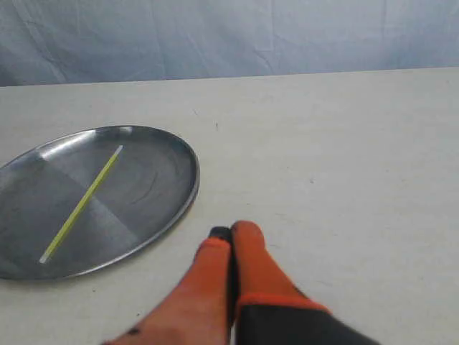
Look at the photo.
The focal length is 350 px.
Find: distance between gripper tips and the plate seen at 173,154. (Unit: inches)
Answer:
Approximately 13.4 inches
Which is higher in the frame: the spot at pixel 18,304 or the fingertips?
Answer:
The fingertips
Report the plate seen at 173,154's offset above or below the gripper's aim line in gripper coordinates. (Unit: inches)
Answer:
Down by 3.2 inches
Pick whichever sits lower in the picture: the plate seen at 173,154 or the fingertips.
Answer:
The fingertips
